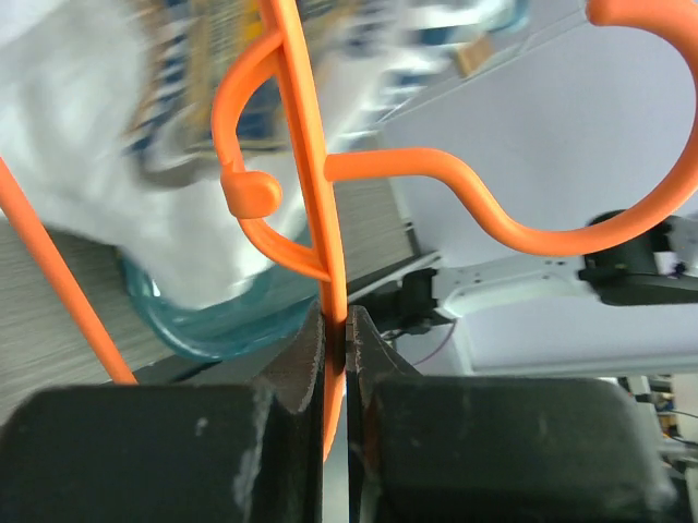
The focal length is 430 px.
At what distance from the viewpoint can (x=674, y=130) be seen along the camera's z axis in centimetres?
67.3

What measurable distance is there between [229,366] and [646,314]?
2.363ft

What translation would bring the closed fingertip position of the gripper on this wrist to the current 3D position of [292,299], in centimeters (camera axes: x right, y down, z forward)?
(-7.5, 3.0, 43.8)

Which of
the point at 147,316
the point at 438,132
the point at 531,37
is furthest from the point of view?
the point at 438,132

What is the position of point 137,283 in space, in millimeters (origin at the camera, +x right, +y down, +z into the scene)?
(-175, 16, 351)

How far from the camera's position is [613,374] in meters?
0.80

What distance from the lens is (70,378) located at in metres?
0.37

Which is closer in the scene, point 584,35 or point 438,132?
point 584,35

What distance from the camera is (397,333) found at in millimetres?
706

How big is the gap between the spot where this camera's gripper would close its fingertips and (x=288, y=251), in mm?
41

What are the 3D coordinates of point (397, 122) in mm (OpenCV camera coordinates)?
(101, -302, 913)

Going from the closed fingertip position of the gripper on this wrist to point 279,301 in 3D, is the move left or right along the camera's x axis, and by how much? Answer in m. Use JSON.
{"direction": "left", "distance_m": 0.090}

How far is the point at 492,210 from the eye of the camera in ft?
0.35

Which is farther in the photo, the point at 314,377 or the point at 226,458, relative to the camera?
the point at 314,377

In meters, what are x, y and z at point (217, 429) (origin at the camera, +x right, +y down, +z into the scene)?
(-0.010, 0.013, 0.032)

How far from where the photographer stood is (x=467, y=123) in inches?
33.11

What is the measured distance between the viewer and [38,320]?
360 millimetres

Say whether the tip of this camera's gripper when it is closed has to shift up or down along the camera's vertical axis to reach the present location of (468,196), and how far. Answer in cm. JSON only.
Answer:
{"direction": "up", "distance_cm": 3.5}

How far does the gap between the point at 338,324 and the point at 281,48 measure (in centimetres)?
7.4

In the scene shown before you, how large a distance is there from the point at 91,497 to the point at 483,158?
0.89 metres

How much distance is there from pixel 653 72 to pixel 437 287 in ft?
1.63

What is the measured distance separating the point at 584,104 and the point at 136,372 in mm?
787

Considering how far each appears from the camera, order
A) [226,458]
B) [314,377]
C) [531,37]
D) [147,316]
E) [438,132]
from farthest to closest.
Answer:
[438,132]
[531,37]
[147,316]
[314,377]
[226,458]

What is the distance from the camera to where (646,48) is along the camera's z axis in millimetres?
666

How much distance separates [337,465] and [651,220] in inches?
23.00

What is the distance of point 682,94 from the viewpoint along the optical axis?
2.160ft

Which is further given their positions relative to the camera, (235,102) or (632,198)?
(632,198)
